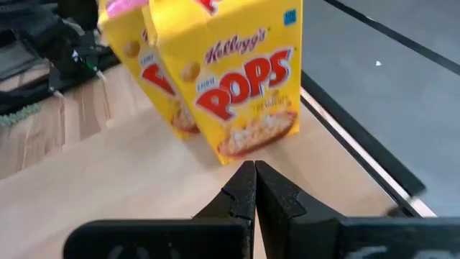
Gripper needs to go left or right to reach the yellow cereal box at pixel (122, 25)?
left
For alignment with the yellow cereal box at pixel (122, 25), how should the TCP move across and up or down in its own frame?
left: 7.3 cm, up: 6.5 cm
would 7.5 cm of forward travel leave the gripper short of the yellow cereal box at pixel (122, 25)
no
